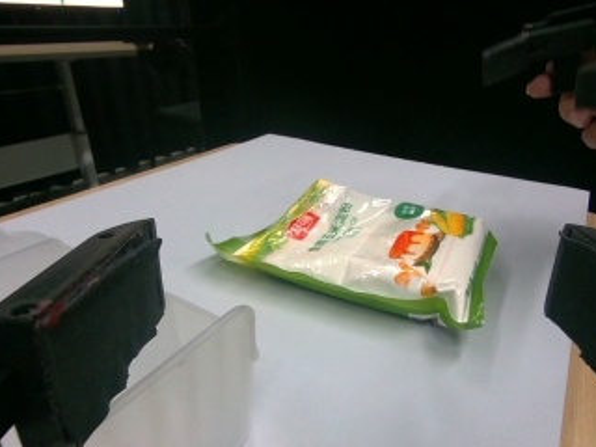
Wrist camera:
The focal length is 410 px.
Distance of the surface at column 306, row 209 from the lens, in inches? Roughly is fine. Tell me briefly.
Approximately 15 inches.
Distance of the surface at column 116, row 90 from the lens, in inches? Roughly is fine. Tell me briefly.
Approximately 89 inches.
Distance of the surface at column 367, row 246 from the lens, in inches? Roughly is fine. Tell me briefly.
Approximately 12 inches.
